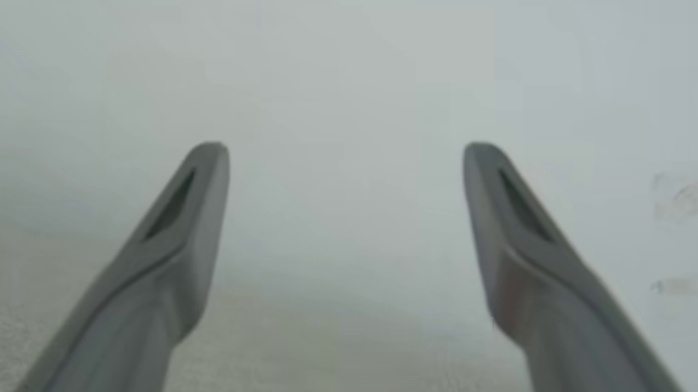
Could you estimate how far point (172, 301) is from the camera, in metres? About 0.085 m.
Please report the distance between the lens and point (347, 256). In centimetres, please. About 59.5 cm.
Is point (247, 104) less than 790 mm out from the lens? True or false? True.
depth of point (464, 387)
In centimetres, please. About 42.0 cm.
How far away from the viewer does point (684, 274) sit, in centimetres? About 55.2 cm.
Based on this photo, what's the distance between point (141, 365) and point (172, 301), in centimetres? About 1.1 cm.
